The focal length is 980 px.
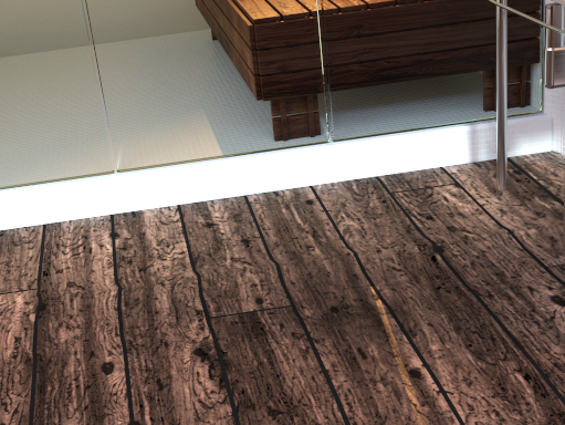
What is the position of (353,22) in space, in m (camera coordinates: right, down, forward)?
(0.21, -0.57, 2.96)

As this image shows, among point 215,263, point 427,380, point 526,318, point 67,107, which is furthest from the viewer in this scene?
point 67,107

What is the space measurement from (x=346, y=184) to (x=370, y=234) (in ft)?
1.26

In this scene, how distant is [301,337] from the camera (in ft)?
7.56

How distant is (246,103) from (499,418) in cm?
136

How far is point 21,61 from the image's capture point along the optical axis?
281 centimetres

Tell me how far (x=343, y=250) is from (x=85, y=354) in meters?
0.78

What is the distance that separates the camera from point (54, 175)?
117 inches

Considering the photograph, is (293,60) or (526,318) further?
(293,60)

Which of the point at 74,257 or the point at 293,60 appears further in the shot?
the point at 293,60

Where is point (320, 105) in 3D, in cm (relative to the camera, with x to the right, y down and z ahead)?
(12, -33, 305)

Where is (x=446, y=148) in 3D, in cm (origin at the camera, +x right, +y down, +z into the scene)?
(51, -20, 317)

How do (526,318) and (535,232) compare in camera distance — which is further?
(535,232)

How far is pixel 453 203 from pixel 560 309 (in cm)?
66

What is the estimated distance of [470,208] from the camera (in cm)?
289

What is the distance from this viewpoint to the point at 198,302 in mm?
2486

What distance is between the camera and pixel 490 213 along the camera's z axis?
2.85 metres

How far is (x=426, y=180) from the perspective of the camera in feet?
10.2

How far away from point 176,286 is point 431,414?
0.83m

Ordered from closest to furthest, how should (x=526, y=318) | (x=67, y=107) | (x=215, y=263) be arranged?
(x=526, y=318), (x=215, y=263), (x=67, y=107)

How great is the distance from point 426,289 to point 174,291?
64 cm

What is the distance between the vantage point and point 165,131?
118 inches

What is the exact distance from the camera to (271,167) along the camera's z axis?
10.1 feet
